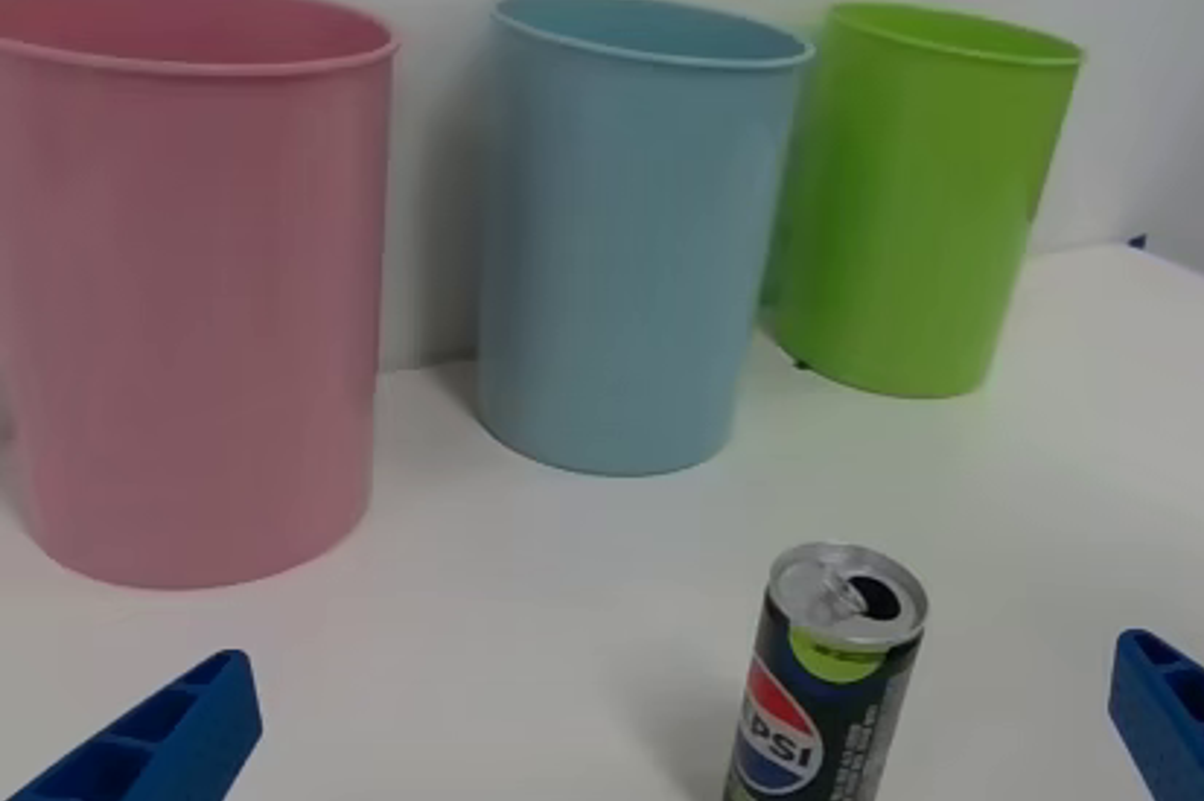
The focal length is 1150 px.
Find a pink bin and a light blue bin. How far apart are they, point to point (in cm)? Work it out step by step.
Pink bin: pixel (190, 240), depth ~ 41.5 cm
Light blue bin: pixel (628, 187), depth ~ 53.8 cm
Gap across the image ~ 15.6 cm
Depth gap = 53.8 - 41.5 = 12.3 cm
Straight-line distance = sqrt(gap across the image**2 + depth gap**2) = sqrt(15.6**2 + 12.3**2) = 19.9 cm
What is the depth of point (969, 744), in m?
0.460
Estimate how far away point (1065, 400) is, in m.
0.771
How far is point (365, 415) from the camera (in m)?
0.523
